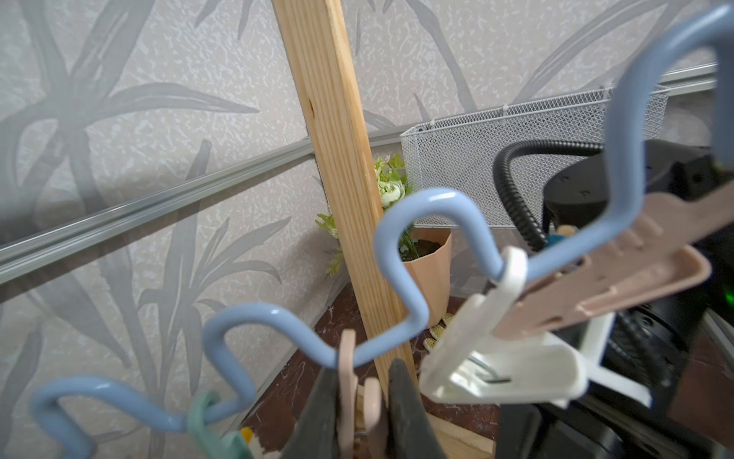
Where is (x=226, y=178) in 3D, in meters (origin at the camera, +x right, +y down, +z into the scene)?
(-0.243, -0.082, 0.447)

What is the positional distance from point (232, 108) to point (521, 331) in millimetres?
562

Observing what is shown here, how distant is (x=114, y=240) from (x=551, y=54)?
707 millimetres

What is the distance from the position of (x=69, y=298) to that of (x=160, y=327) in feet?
0.374

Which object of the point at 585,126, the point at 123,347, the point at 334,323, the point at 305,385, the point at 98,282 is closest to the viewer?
the point at 98,282

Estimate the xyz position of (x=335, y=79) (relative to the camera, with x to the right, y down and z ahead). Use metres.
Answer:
(-0.021, -0.099, 0.182)

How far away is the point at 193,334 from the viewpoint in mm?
437

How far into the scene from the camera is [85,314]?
0.325 m

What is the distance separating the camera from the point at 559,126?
0.430 meters

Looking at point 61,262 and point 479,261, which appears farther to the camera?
point 61,262

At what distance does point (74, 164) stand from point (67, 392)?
38.7 cm

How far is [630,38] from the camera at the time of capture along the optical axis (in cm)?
37.5

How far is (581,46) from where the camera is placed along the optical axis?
15.75 inches

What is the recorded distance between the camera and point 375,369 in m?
0.474

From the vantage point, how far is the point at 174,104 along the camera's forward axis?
40.7 centimetres

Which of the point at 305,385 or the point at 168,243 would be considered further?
the point at 305,385

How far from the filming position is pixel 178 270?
41.6 centimetres

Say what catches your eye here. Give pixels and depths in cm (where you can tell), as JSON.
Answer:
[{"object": "hanger", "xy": [630, 118]}, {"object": "pink clip", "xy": [346, 357], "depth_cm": 6.8}]
